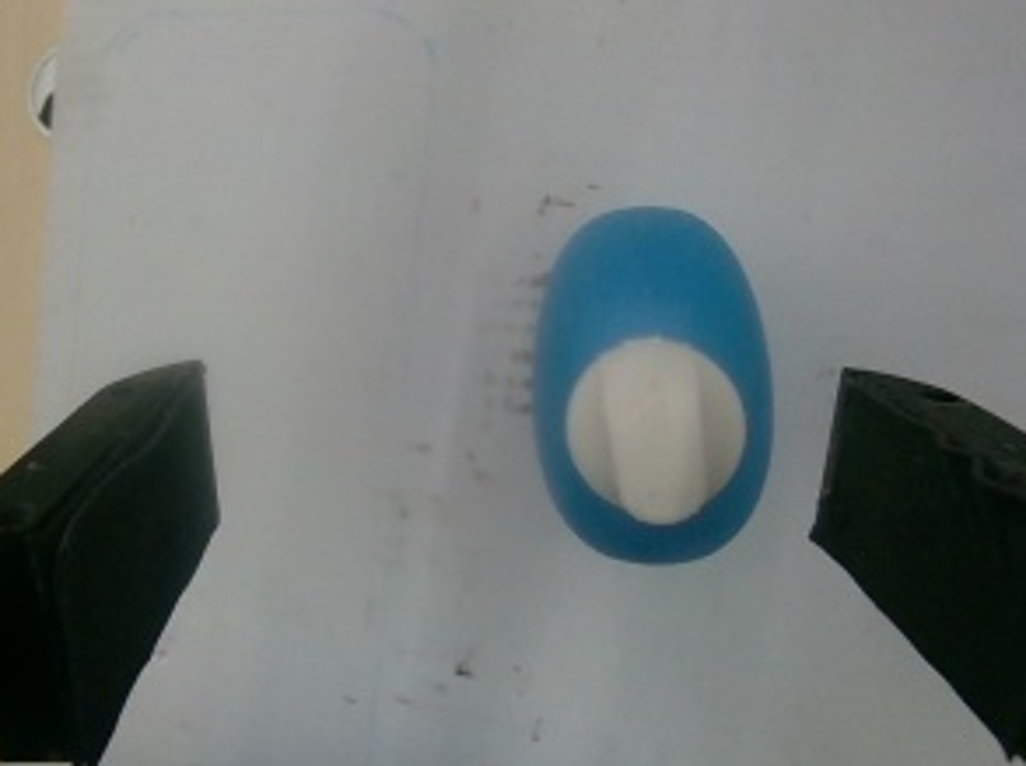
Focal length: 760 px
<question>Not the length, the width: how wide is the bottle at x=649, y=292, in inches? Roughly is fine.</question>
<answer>2</answer>
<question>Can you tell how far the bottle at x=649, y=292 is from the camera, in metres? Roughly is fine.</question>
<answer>0.16</answer>
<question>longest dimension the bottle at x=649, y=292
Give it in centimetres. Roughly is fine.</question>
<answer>8</answer>
